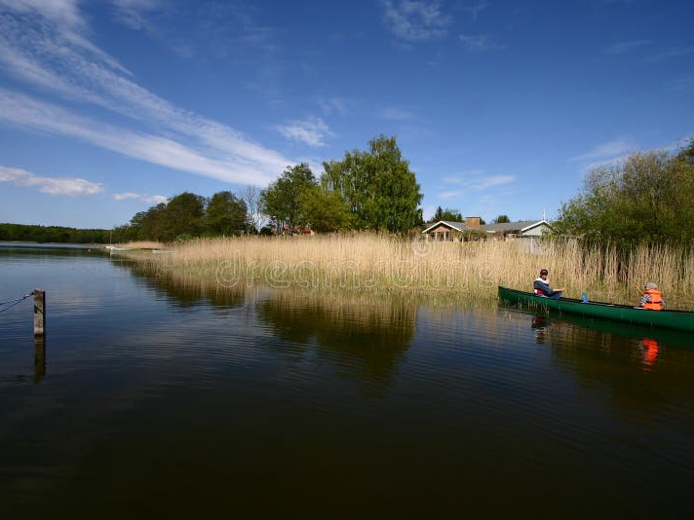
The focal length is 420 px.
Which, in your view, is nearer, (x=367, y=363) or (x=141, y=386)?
(x=141, y=386)

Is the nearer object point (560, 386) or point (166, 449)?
point (166, 449)

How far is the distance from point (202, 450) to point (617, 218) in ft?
55.9

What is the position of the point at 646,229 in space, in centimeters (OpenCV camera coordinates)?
(1129, -115, 1535)

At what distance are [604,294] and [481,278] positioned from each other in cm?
382

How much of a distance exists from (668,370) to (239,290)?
1181cm

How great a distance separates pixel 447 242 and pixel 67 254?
3904 cm

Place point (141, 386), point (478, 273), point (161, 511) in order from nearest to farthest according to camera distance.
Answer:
point (161, 511) → point (141, 386) → point (478, 273)

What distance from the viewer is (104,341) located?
7.01 meters

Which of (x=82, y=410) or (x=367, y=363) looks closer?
(x=82, y=410)

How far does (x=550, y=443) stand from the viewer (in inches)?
148

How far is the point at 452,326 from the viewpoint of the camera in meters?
8.72

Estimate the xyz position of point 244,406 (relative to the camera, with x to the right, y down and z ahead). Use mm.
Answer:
(-1082, 1551, 4470)

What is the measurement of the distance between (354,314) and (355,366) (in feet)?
13.6

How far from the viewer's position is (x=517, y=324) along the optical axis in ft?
30.1

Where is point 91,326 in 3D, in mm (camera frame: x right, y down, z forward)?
(-4814, 1260, 8087)

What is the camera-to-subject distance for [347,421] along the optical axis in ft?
13.7

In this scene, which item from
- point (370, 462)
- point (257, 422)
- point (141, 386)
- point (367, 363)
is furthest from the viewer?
point (367, 363)

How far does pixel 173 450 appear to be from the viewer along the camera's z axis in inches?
140

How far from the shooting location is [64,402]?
14.6 ft

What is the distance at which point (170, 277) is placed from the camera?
1910 cm

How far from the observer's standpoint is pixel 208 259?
22.8m

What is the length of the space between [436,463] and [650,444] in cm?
212
